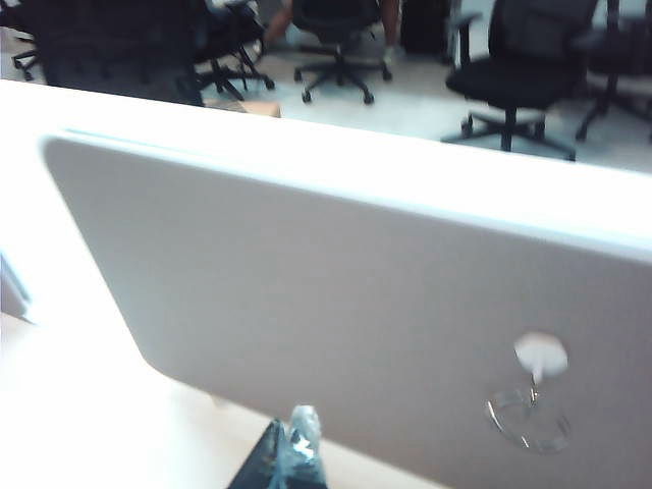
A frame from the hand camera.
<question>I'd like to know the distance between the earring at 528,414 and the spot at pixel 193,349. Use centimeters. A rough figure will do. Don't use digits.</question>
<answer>Thirty-three centimetres</answer>
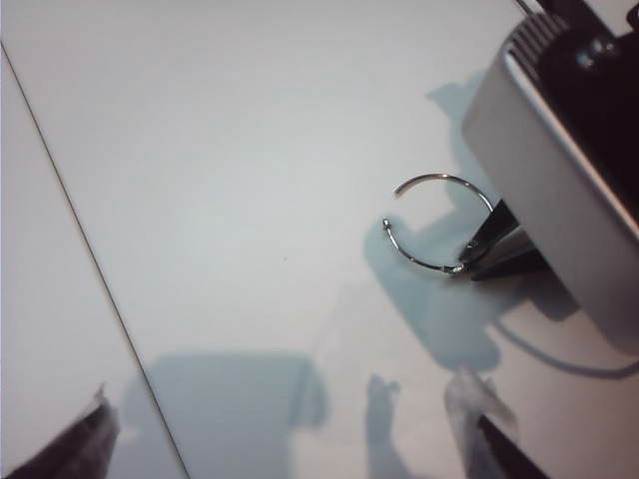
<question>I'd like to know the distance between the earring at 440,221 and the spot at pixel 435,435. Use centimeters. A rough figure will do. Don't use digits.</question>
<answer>Ten centimetres</answer>
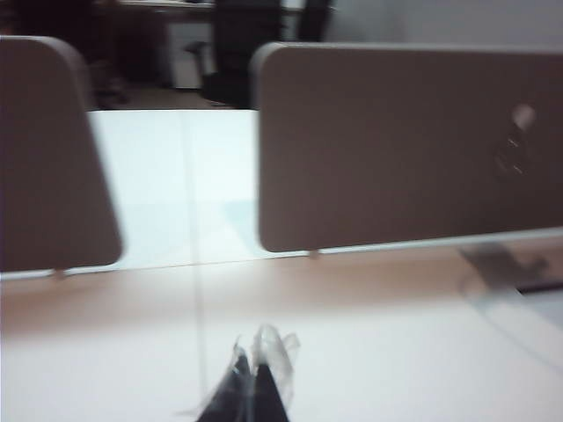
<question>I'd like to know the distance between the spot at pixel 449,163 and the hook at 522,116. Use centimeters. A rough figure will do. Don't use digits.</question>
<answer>Thirteen centimetres</answer>
